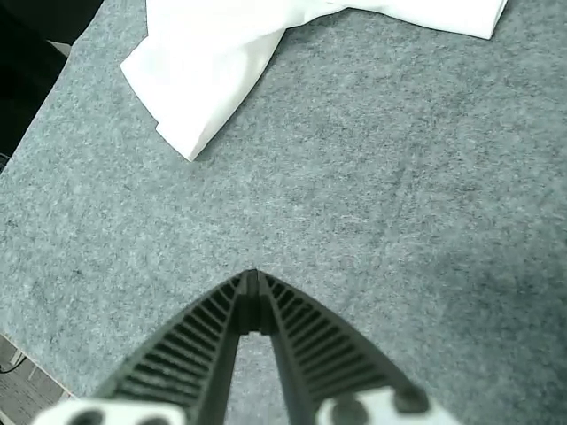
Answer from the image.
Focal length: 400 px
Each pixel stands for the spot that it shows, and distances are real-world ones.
### Please compute the straight-line distance between the point at (505, 319) and the point at (399, 217). A rough figure will do.
82mm

### Please verify whether the lens is less than 100mm from the point at (279, 49).
nope

### Tell me the distance between the camera and the point at (470, 82). A rough figure will do.
272mm

### Looking at this photo, what's the depth of the point at (322, 167)? A rough figure will do.
290mm

